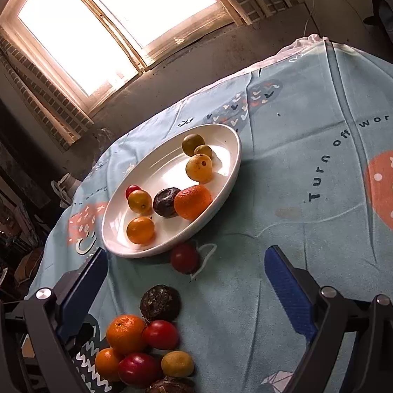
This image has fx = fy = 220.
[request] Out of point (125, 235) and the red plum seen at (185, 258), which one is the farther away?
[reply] Point (125, 235) is further away.
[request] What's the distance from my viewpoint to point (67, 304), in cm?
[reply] It's roughly 6.7 centimetres from the lens.
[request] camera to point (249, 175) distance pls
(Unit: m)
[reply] 0.259 metres or so.
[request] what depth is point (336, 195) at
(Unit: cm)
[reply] Roughly 16.6 centimetres.
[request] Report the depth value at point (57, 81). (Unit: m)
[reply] It's about 1.010 metres away.
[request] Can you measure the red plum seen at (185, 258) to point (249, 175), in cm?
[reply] The distance is about 12.5 centimetres.
